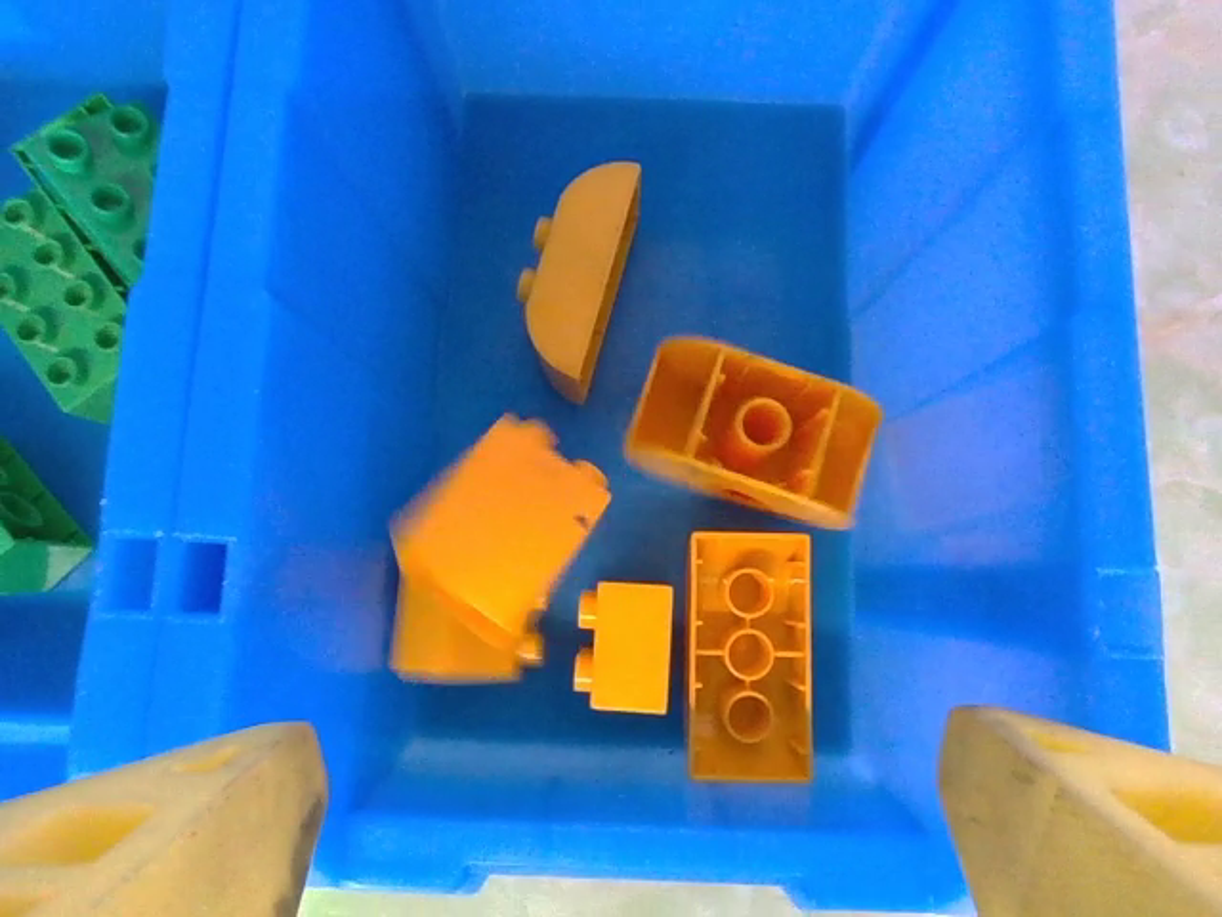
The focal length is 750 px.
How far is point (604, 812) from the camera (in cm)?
16.8
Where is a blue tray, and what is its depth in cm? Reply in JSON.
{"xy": [884, 182], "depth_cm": 20.5}
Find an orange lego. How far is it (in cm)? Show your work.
Location: (745, 428)
Edges: (643, 394), (864, 468)
Size in the image = √((864 − 643)² + (468 − 394)²) = 233 px
Actual size ≈ 6.0 cm
Depth = focal length × actual size ÷ size in the image = 750 × 6.0 ÷ 233 = 19.3 cm
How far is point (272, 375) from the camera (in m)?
0.122
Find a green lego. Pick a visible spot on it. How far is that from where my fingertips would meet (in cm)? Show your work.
Where the fingertips would meet: pixel (630, 751), depth ≈ 9.3 cm
Green lego: pixel (62, 310), depth ≈ 21.1 cm
Forward = object depth − fingertip depth = 21.1 − 9.3 = 11.8 cm
Right of the fingertips ≈ -16.1 cm
Down from the fingertips ≈ -7.9 cm
Straight-line distance = √(forward² + right² + down²) = √(11.8² + (-16.1)² + (-7.9)²) = 21.5 cm
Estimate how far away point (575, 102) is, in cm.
24.3
